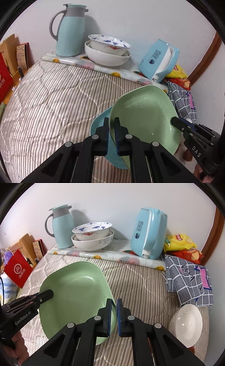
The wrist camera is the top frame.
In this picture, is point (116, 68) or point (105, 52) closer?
point (105, 52)

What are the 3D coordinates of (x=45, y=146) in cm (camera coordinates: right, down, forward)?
(-14.9, 11.0, 12.9)

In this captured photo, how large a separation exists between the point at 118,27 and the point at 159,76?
0.995ft

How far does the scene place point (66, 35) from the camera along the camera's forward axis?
23.0cm

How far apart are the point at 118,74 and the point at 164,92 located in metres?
0.192

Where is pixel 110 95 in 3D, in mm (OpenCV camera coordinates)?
(-3, -7, 266)

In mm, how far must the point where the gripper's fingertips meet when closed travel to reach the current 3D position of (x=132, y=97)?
54

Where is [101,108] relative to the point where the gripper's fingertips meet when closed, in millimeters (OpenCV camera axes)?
(-25, -6, 101)

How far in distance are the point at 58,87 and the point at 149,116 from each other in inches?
9.87

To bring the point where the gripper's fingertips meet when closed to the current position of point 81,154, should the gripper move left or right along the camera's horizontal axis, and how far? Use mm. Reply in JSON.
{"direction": "left", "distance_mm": 22}

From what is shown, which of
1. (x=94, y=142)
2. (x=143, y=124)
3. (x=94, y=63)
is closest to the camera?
(x=94, y=142)

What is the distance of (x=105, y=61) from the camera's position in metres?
0.273

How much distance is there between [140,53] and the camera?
1.364 ft

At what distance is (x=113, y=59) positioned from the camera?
0.887 feet

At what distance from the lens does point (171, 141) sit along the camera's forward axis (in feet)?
0.418

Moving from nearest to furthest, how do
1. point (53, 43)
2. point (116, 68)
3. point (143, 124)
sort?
point (143, 124)
point (116, 68)
point (53, 43)

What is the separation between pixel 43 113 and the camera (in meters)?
0.170

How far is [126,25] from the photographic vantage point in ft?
0.999

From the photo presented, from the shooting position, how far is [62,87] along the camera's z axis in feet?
0.751

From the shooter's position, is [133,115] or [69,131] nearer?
[133,115]

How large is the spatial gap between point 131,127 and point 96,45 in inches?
10.53

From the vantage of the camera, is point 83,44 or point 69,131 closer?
point 69,131

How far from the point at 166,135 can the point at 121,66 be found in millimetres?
334

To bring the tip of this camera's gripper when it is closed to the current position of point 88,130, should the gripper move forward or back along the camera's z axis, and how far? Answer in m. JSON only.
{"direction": "forward", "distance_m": 0.059}

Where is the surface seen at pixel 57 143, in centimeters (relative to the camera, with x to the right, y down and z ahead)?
(-11.9, 10.0, 14.7)

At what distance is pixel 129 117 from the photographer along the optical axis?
145 millimetres

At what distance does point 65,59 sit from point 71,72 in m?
0.062
